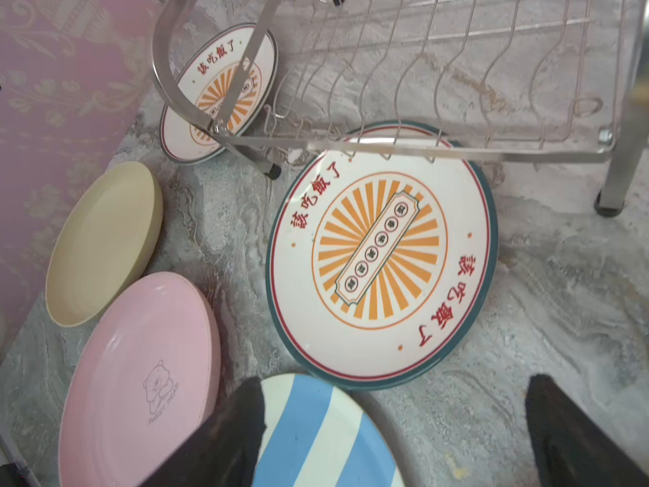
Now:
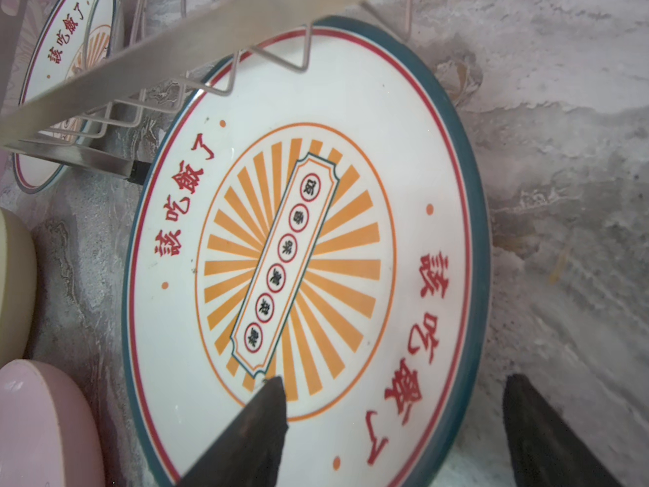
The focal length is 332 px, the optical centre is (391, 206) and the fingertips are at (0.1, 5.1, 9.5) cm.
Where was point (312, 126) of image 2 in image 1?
[407, 177]
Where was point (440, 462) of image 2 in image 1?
[457, 343]
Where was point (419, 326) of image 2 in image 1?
[455, 287]
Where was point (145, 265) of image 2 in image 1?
[283, 230]
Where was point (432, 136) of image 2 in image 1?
[477, 200]
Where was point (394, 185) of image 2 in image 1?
[451, 219]
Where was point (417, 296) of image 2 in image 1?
[455, 274]
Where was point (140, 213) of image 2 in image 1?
[286, 198]
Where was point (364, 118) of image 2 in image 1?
[439, 181]
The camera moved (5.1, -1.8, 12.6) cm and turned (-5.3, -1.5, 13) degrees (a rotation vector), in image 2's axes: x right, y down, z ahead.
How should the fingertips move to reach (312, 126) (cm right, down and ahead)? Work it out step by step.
In image 1: (407, 177)
Lens distortion: small
Corrected for the turn = (407, 177) rotated by (5.3, 1.5, -13) degrees = (405, 142)
Disparity in x = 405 - 312 = 93 px
Pixels from centre = 405 - 391 = 14 px
Depth = (focal length × move right - pixels from centre × move ahead) / disparity = (332 × 5.1 - 14 × 12.6) / 93 = (1693.2 - 176.4) / 93 = 1516.8 / 93 = 16.3 cm
Right of the camera ≈ -3.8 cm
Down from the camera ≈ -3.7 cm
From the fingertips = (right, down, depth) - fingertips = (-3.8, -3.7, 16.3) - (0.1, 5.1, 9.5) = (-3.9, -8.8, 6.8) cm
Between the fingers? no
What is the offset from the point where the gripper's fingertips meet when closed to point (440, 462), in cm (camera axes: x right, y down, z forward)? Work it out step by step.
In image 1: (457, 343)
Lens distortion: small
Corrected for the turn = (457, 343) rotated by (5.3, 1.5, -13) degrees = (489, 291)
Disparity in y = 291 - 462 = -171 px
Pixels from centre = 291 - 206 = 85 px
Depth = (focal length × move down - pixels from centre × move ahead) / disparity = (332 × (-1.8) - 85 × 12.6) / (-171) = (-597.6 - 1071) / (-171) = -1668.6 / (-171) = 9.8 cm
Right of the camera ≈ 1.4 cm
Down from the camera ≈ 7.0 cm
From the fingertips = (right, down, depth) - fingertips = (1.4, 7.0, 9.8) - (0.1, 5.1, 9.5) = (1.3, 1.9, 0.3) cm
Between the fingers? no
